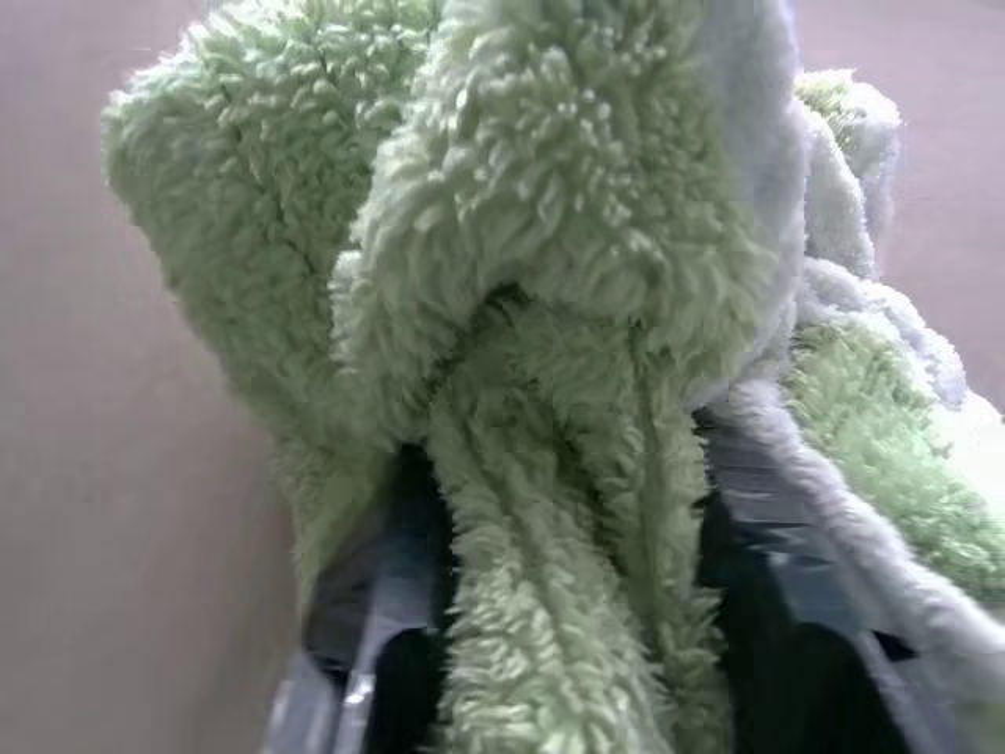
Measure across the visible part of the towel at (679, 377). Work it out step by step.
Real size ≈ 11.6 cm
Edges: (230, 377), (964, 377)
Apparent size = 964 − 230 = 734 px
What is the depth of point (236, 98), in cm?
7.3
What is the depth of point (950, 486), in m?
0.08
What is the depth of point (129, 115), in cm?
7.5
